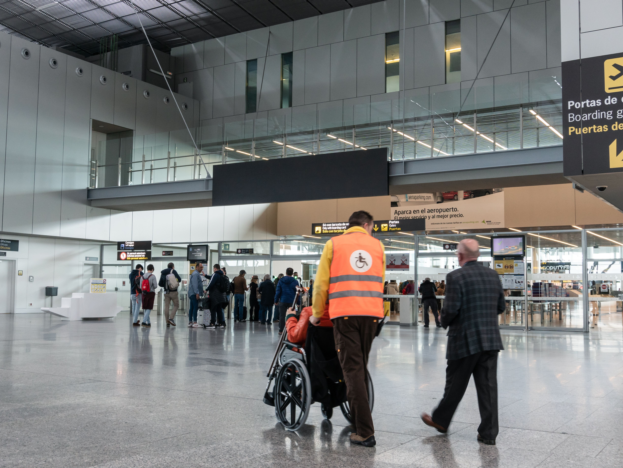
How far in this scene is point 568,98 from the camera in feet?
24.6

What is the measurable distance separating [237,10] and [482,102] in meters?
13.5

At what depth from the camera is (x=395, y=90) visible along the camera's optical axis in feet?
78.7

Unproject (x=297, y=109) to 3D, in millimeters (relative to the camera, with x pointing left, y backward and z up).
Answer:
(593, -25697, 5386)

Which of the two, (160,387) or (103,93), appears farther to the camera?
(103,93)

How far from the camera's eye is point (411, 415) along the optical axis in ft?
16.5

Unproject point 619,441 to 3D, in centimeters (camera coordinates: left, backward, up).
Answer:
(-216, -421, -145)

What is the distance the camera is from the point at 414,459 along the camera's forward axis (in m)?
3.75

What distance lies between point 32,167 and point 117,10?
7783mm

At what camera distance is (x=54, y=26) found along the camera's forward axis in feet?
83.6

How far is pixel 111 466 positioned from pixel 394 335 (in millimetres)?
10616

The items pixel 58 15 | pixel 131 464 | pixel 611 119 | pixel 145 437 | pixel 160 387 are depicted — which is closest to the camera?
pixel 131 464

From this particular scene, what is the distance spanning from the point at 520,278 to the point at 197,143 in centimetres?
1134

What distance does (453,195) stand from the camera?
21.1 m

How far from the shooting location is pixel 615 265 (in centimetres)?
1529

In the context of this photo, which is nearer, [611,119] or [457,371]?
[457,371]

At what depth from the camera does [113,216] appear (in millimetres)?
23927

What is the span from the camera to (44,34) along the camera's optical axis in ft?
86.3

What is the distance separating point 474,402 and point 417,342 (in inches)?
248

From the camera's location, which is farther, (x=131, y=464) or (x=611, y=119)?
(x=611, y=119)

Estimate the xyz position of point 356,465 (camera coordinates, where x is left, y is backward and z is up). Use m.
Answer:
(-0.27, -3.59, -1.40)

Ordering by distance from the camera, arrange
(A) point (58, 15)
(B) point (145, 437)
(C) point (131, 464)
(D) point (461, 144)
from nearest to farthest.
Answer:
1. (C) point (131, 464)
2. (B) point (145, 437)
3. (D) point (461, 144)
4. (A) point (58, 15)

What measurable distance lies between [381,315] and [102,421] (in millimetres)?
2300
